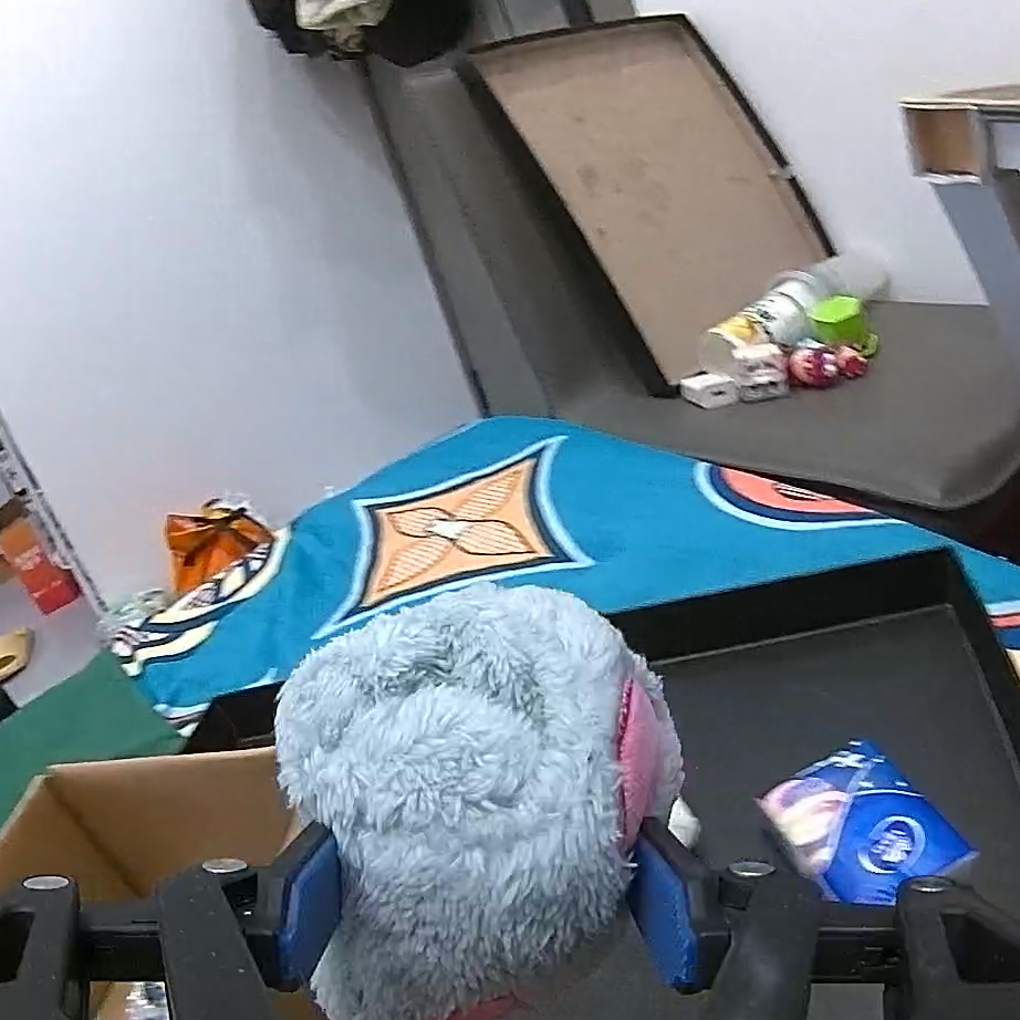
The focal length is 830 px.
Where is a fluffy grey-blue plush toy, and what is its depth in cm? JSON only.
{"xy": [482, 748], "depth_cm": 12.1}
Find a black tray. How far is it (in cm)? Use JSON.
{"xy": [888, 653], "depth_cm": 33.7}
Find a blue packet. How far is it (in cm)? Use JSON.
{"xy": [857, 828], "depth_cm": 25.5}
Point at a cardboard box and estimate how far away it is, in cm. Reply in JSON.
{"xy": [114, 828], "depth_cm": 32.2}
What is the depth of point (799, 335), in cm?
70.5
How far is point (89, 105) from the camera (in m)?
1.114
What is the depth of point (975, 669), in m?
0.311
